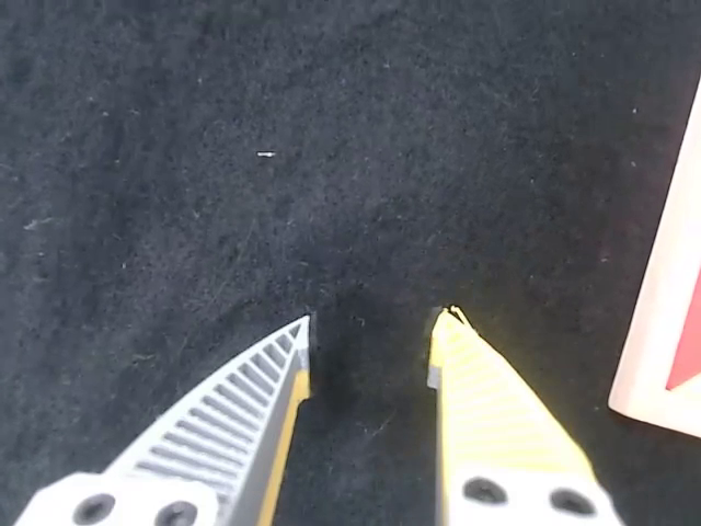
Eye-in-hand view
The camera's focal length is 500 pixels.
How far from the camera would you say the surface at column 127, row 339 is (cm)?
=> 14 cm
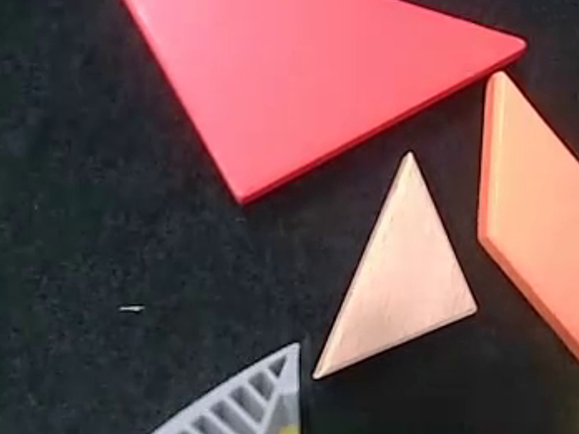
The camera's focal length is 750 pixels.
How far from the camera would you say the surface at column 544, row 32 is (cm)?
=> 16 cm
